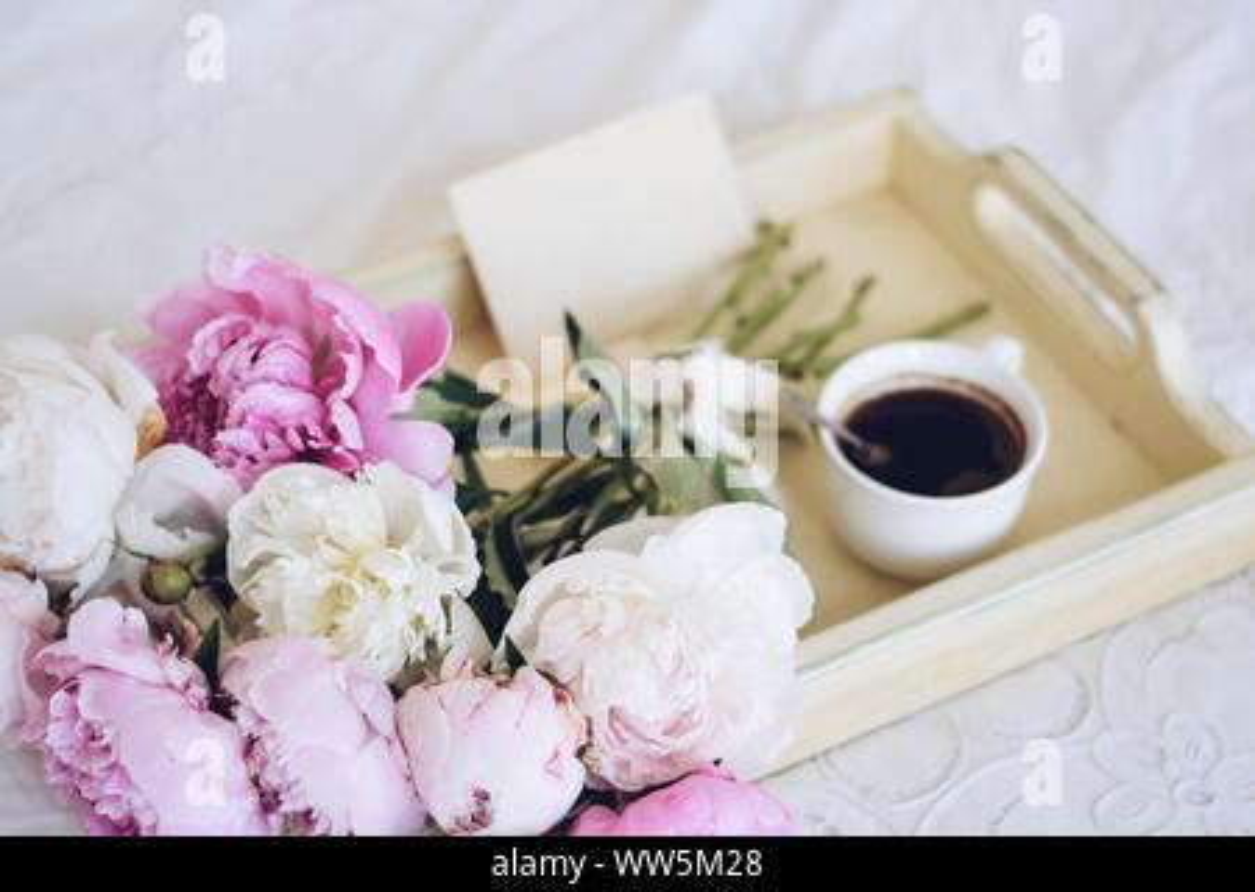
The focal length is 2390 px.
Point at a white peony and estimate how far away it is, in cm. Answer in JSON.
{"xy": [673, 642], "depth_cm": 78.4}
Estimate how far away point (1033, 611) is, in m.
0.935
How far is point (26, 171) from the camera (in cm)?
122.9
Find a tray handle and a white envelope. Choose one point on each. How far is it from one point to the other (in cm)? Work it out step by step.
Tray handle: pixel (1069, 257), depth ≈ 102.9 cm
White envelope: pixel (603, 224), depth ≈ 109.6 cm
Gap across the image ≈ 20.2 cm
Depth gap = 109.6 - 102.9 = 6.7 cm
Total distance = √(gap across the image² + depth gap²) = √(20.2² + 6.7²) = 21.3 cm
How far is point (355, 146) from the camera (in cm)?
124.9
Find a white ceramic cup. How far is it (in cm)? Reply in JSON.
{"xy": [930, 517], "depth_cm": 95.6}
